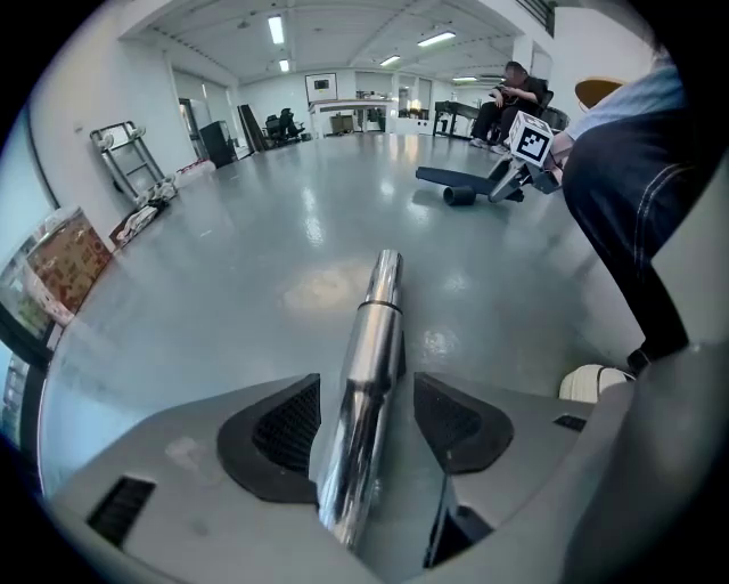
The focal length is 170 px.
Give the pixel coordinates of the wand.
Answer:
[362,342]

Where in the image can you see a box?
[68, 251]

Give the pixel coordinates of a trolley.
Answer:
(120, 155)

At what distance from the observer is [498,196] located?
287 mm

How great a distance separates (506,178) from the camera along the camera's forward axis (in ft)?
0.848
